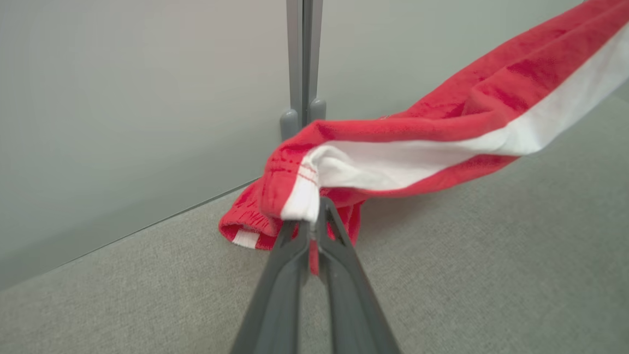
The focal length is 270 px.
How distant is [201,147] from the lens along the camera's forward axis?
0.51m

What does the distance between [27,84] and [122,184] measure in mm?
211

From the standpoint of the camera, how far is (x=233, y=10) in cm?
36.2

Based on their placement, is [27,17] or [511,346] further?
[27,17]

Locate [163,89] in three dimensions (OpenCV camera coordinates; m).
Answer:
(-0.222, -0.129, 0.392)

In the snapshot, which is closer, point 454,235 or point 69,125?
point 454,235

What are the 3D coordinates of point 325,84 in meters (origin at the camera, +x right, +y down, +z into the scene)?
(0.024, -0.197, 0.571)

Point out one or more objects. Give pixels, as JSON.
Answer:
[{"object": "grey metal post", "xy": [303, 48]}]

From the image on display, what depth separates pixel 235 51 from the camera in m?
0.41

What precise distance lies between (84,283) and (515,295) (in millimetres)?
357

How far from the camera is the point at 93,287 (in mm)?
221

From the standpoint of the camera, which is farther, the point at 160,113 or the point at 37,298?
the point at 160,113

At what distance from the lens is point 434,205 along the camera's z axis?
0.911 ft

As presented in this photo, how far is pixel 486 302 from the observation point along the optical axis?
0.22 m

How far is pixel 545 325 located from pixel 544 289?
32 mm

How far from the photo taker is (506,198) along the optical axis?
28.7cm

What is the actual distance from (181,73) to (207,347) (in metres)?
0.35

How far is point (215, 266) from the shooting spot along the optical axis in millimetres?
233
